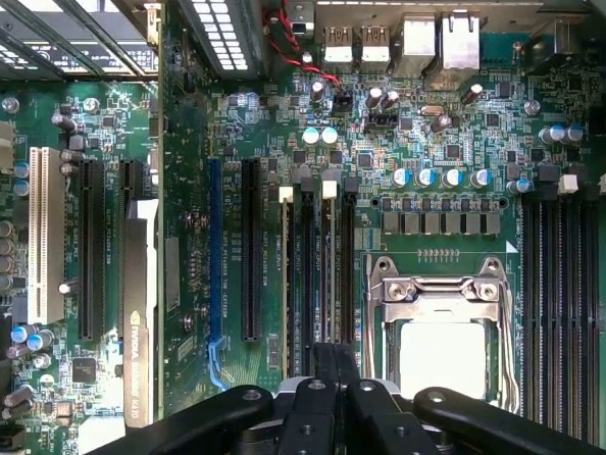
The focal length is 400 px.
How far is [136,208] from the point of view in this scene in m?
0.142

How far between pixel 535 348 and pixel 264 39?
0.202 metres

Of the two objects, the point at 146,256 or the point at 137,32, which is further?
the point at 137,32

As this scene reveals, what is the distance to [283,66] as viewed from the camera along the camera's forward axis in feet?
0.682

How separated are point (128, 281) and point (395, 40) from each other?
0.160 metres

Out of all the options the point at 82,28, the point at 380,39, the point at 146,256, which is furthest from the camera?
the point at 380,39

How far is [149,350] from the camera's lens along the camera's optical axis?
135 mm

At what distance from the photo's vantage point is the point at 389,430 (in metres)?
0.086

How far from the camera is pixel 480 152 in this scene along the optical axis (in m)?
0.208

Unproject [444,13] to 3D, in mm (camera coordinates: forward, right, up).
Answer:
(178, 63, 95)

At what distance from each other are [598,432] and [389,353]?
117 millimetres

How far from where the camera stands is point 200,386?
0.179 m

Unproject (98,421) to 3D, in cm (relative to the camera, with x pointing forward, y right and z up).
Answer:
(19.7, -10.2, -9.7)

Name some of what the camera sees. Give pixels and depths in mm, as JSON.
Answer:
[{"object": "memory stick", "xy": [329, 280], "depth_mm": 202}, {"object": "metal processor socket", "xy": [438, 325], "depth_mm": 199}]

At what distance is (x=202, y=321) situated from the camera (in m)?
0.182

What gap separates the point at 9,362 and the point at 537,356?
26.9 centimetres

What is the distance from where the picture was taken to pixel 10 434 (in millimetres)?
198

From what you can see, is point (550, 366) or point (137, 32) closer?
point (137, 32)
